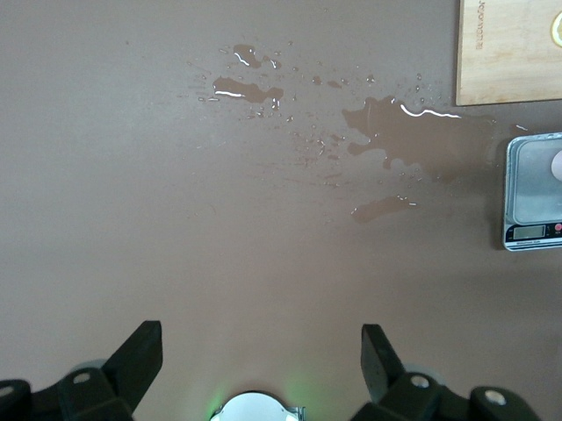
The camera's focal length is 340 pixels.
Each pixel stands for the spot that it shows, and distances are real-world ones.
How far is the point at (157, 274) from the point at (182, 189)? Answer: ~17.7 centimeters
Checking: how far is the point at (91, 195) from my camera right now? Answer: ~62.3 centimeters
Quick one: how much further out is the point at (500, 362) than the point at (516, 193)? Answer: ~11.7 centimeters
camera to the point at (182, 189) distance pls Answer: ~61.8 centimeters
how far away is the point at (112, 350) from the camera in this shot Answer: ~69.7 centimeters
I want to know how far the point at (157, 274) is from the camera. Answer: ~65.7 centimeters
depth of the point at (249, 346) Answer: ~68.9 centimeters
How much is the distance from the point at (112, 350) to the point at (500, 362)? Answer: ~79.4 centimeters
